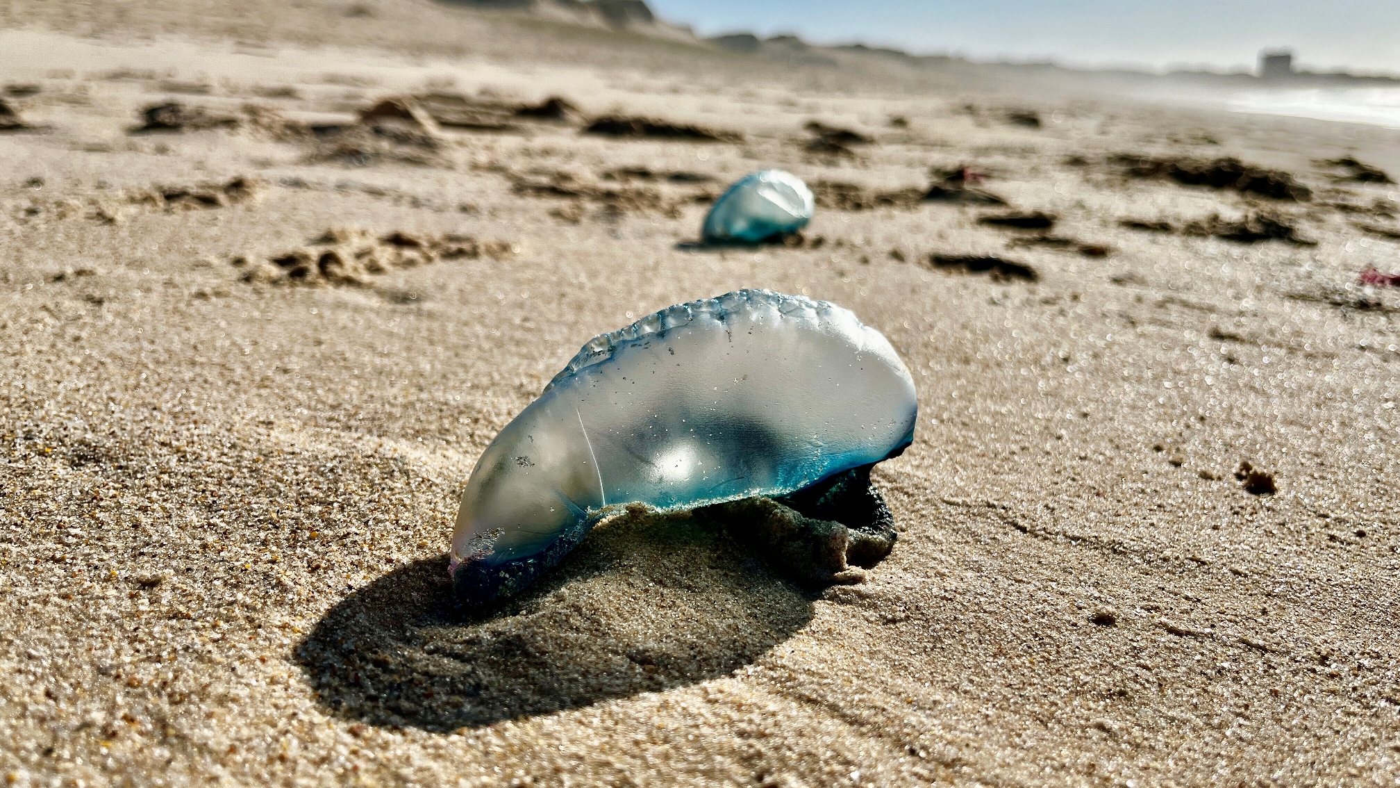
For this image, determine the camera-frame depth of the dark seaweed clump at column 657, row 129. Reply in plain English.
Along the camera's viewing axis, the dark seaweed clump at column 657, row 129 is 109.4 centimeters out.
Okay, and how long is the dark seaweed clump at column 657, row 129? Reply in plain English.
The physical length of the dark seaweed clump at column 657, row 129 comes to roughly 13.0 centimeters.
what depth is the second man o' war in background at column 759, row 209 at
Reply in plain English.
The depth at the second man o' war in background at column 759, row 209 is 68.4 centimeters.
